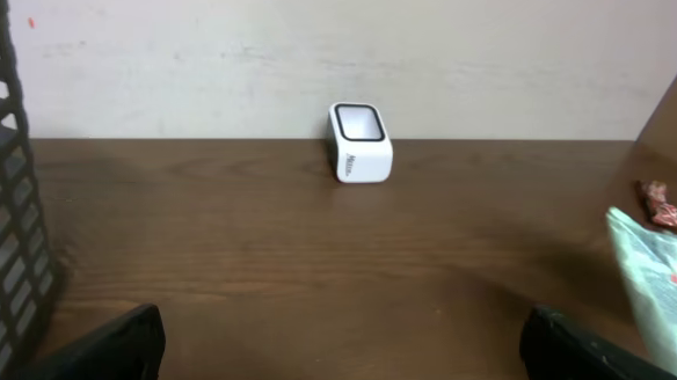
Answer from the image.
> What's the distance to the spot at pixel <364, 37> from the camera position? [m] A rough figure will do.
The spot at pixel <364, 37> has a depth from the camera of 0.62 meters.
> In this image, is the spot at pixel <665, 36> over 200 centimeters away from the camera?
No.
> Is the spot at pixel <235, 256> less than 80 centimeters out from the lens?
Yes.
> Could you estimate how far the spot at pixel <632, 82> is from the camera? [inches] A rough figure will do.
The distance between the lens and the spot at pixel <632, 82> is 32 inches.
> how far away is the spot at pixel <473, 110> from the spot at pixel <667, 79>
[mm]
The actual distance between the spot at pixel <667, 79> and the spot at pixel <473, 110> is close to 481 millimeters.
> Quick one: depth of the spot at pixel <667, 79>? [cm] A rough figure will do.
In camera coordinates, the spot at pixel <667, 79> has a depth of 84 centimeters.
